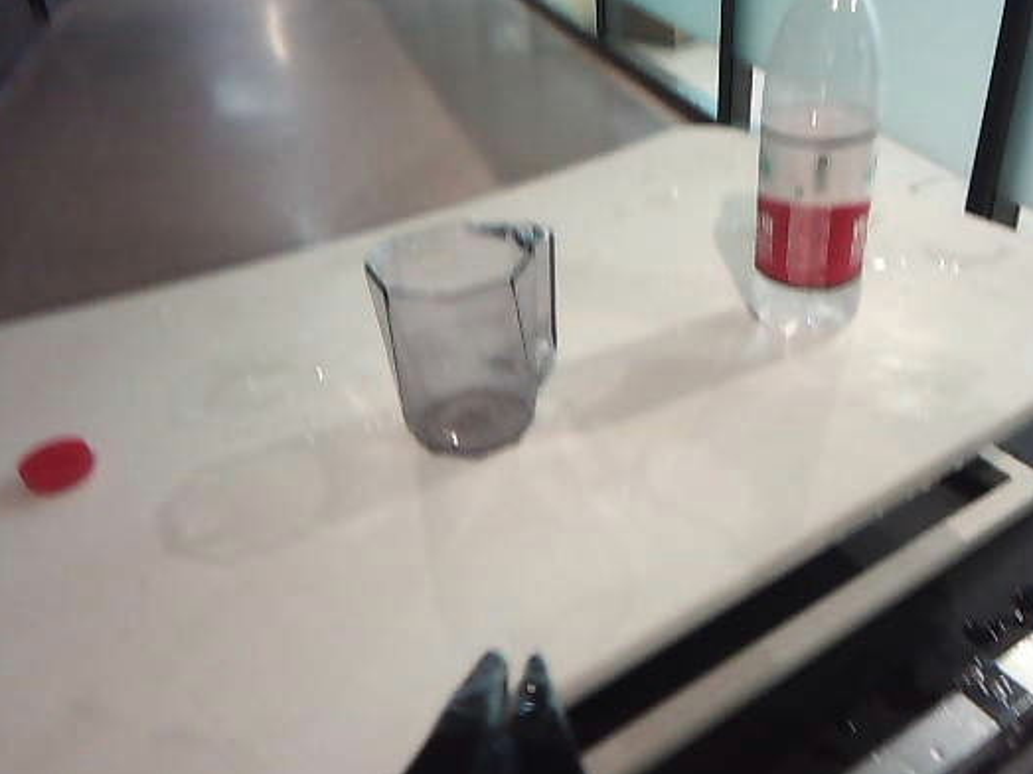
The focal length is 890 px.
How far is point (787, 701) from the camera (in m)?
0.487
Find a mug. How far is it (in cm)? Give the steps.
Location: (467, 334)
Opposite edges: (461, 224), (461, 455)
Size in the image = 455 − 224 = 231 px
Real size ≈ 11.8 cm
Depth = focal length × real size / size in the image = 890 × 11.8 / 231 = 45.5 cm
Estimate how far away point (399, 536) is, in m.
0.413
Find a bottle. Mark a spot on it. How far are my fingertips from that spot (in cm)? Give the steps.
Where the fingertips would meet: pixel (511, 689), depth ≈ 9.5 cm
Bottle: pixel (818, 141), depth ≈ 47.9 cm
Ahead = object depth − fingertip depth = 47.9 − 9.5 = 38.4 cm
Right of the fingertips ≈ 12.6 cm
Down from the fingertips ≈ -13.9 cm
Distance = √(ahead² + right² + down²) = √(38.4² + 12.6² + (-13.9)²) = 42.7 cm
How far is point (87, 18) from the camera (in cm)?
413.5
